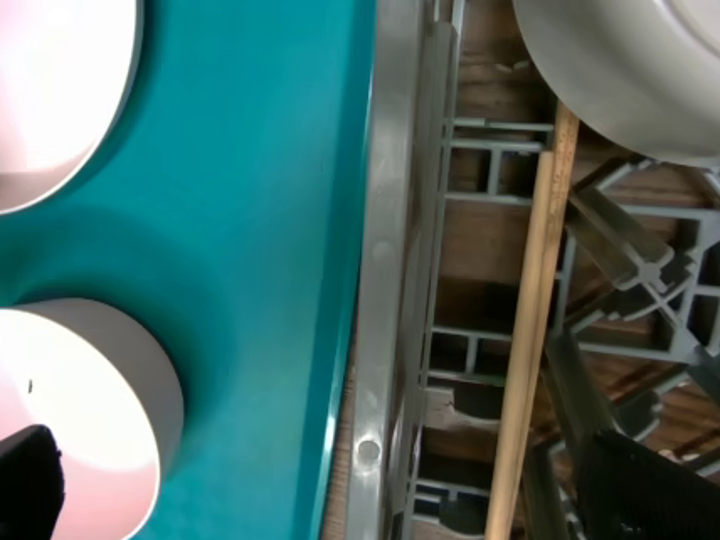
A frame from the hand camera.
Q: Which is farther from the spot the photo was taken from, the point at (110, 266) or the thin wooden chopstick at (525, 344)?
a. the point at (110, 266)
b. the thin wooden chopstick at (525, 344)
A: a. the point at (110, 266)
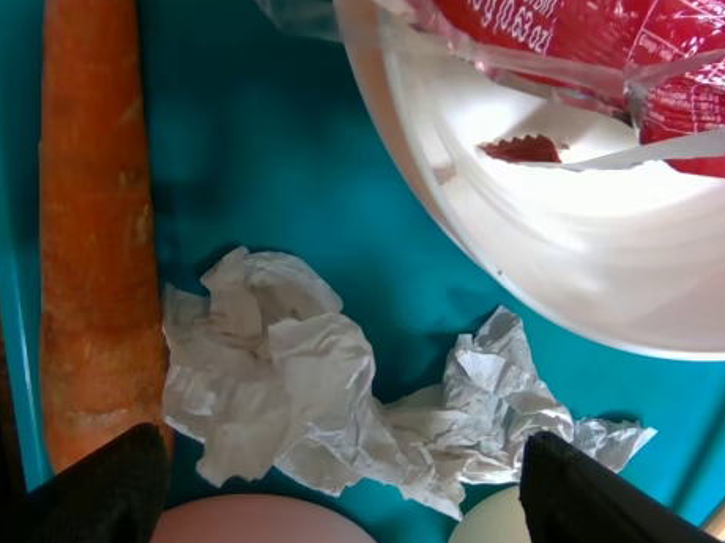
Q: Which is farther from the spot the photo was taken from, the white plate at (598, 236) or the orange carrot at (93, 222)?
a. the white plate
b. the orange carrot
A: a. the white plate
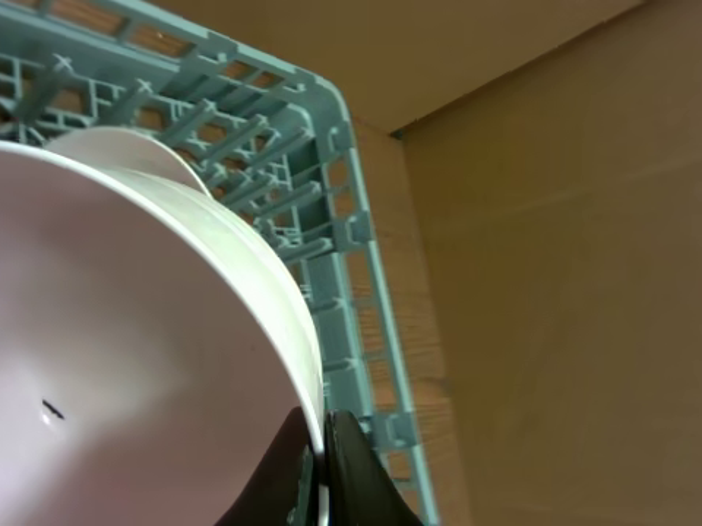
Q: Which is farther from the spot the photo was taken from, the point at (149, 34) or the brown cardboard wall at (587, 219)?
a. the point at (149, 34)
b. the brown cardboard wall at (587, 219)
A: b. the brown cardboard wall at (587, 219)
